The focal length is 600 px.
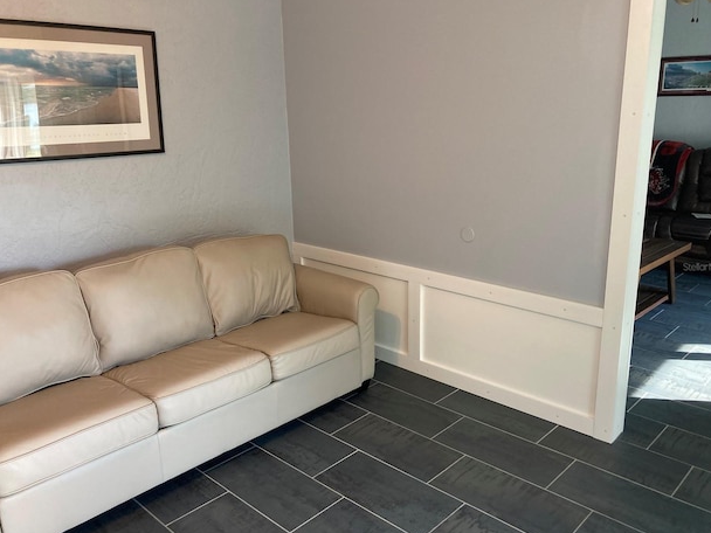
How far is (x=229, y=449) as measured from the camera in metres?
2.51

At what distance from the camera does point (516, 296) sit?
2819 mm

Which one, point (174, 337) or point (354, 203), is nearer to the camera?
point (174, 337)

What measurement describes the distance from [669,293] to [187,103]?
3.51m

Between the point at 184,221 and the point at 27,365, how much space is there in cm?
124

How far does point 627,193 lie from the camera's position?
2.37 meters

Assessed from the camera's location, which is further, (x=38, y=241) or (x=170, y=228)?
(x=170, y=228)

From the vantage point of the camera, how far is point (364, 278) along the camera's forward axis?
350cm

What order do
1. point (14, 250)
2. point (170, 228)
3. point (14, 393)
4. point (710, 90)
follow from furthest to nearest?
point (710, 90)
point (170, 228)
point (14, 250)
point (14, 393)

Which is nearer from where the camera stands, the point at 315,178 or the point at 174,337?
the point at 174,337

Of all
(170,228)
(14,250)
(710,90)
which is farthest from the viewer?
(710,90)

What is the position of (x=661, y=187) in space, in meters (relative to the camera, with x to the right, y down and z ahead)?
(2.66, -0.69, 5.21)

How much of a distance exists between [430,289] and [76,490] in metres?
1.88

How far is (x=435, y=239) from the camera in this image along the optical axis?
3088 millimetres

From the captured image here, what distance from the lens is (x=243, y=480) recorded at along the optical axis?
95.1 inches

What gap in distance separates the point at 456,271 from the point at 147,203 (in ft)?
5.33

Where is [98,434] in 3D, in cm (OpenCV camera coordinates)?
(-88, 58, 206)

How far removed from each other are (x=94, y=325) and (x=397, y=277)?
5.13 feet

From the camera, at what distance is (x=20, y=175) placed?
2.61 metres

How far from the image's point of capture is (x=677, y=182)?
16.9 ft

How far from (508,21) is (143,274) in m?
1.95

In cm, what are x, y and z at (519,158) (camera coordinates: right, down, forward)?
(74, -49, 269)

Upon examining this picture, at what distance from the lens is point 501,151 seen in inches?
108
